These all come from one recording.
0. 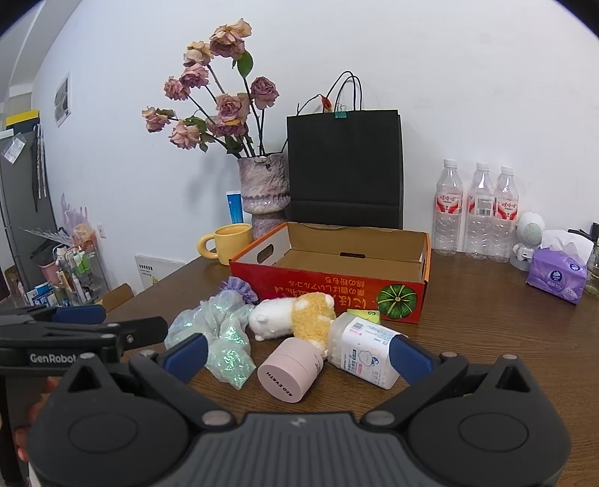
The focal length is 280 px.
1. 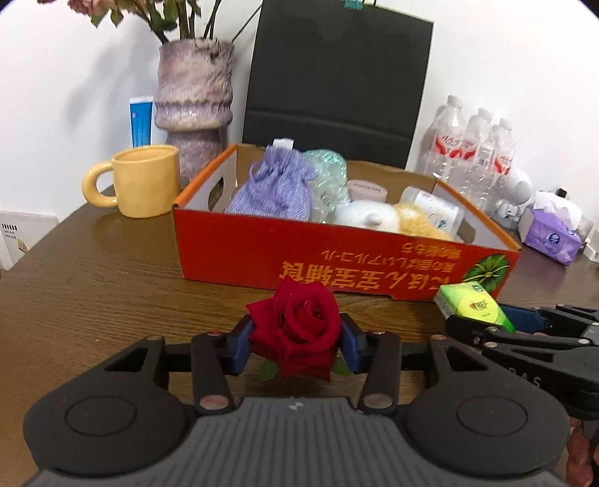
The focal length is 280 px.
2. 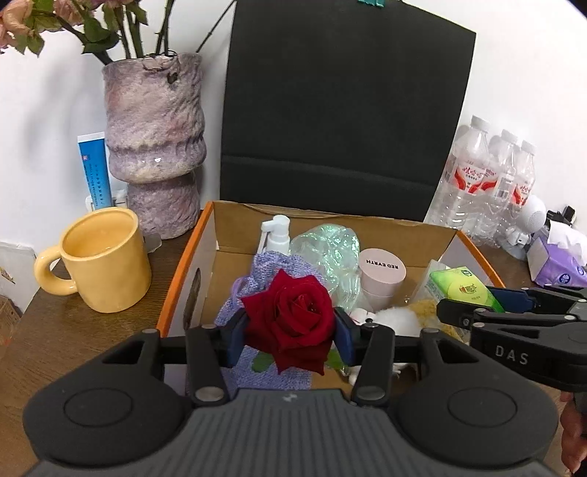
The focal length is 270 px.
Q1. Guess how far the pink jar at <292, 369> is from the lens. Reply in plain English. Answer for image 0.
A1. Close to 0.261 metres.

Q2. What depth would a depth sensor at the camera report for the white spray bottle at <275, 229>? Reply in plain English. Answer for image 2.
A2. 0.231 metres or so.

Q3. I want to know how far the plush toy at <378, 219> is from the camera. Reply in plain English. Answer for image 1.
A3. 0.255 metres or so.

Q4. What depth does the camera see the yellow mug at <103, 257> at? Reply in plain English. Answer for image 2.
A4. I'd say 0.205 metres.

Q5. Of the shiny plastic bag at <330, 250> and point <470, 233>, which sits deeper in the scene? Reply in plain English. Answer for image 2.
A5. Looks like point <470, 233>.

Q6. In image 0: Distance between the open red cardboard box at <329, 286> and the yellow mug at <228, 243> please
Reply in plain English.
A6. Roughly 0.300 metres.

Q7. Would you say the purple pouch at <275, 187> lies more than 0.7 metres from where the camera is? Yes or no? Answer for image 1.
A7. no

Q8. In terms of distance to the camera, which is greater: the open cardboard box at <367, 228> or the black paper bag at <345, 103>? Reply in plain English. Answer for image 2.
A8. The open cardboard box.

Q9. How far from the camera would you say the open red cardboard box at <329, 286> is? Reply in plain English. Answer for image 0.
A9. The depth is 0.414 metres.

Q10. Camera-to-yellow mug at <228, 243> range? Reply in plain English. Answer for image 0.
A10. Depth: 0.617 metres.

